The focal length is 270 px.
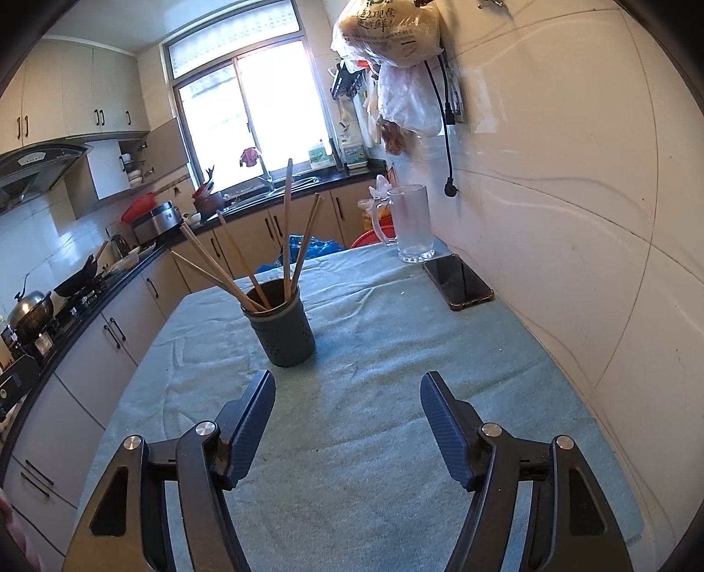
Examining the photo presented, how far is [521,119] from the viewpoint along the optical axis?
0.307 m

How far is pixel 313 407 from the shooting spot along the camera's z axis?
29.9 centimetres

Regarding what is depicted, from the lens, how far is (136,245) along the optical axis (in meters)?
1.487

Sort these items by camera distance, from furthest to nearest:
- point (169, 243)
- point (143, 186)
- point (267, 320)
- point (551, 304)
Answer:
point (143, 186) > point (169, 243) > point (551, 304) > point (267, 320)

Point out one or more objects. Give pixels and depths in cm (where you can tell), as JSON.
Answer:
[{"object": "holder", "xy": [284, 334], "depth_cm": 33.5}, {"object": "chopsticks", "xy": [247, 268]}, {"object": "glass mug", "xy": [408, 224]}, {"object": "phone", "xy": [457, 281], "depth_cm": 43.2}]

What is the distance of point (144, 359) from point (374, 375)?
1.611 ft

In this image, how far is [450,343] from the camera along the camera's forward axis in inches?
13.16

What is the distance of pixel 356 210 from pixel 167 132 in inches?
65.83

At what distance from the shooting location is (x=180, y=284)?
1518mm

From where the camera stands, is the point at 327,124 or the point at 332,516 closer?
the point at 332,516

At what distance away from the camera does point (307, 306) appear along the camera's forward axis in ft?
1.607

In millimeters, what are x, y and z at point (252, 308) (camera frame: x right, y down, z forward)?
(-116, 6, 318)

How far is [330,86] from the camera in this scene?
4.860ft

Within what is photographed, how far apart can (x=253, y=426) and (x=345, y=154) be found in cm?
190.7

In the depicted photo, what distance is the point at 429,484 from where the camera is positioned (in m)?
0.192

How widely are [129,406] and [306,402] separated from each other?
347 mm

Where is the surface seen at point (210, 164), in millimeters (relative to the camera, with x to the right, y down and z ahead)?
(-1089, -1110, 1753)

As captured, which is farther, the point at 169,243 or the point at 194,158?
the point at 194,158
